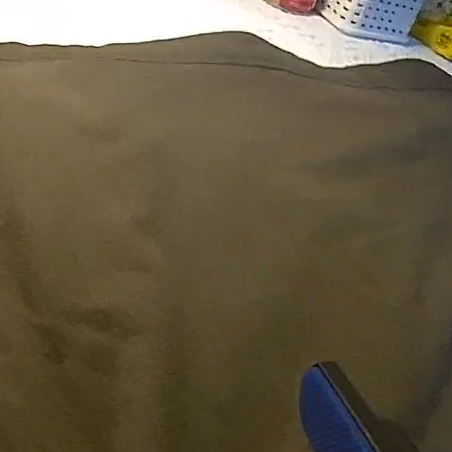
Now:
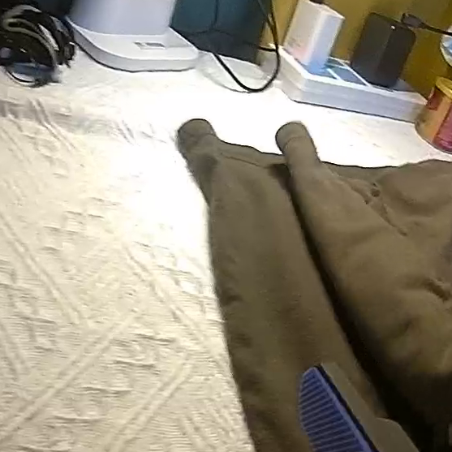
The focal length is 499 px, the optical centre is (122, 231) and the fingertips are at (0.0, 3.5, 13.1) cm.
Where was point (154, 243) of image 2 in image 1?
out of view
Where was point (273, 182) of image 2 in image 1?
[14, 77]
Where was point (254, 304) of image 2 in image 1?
out of view
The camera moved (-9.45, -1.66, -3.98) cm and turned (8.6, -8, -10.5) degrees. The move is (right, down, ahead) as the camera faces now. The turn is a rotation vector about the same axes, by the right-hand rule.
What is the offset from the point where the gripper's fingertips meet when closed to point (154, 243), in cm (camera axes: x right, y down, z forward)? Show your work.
In image 1: out of view, so can't triangulate
Depth by eye ≈ 24.2 cm
Right of the camera = (x - centre x) * depth / focal length = (154 - 122) * 24.2 / 499 = 1.6 cm
Down from the camera = (y - centre y) * depth / focal length = (243 - 231) * 24.2 / 499 = 0.6 cm
From the fingertips = (right, down, depth) - fingertips = (1.6, 0.6, 24.2) - (0.0, 3.5, 13.1) = (1.6, -2.9, 11.1) cm
Is that point where the fingertips would close? no
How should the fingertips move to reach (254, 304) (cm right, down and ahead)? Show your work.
In image 1: out of view, so can't triangulate
Depth by eye ≈ 21.4 cm
Right of the camera ≈ 5.8 cm
Down from the camera ≈ 3.2 cm
From the fingertips = (right, down, depth) - fingertips = (5.8, 3.2, 21.4) - (0.0, 3.5, 13.1) = (5.8, -0.3, 8.3) cm
Is that point where the fingertips would close? no
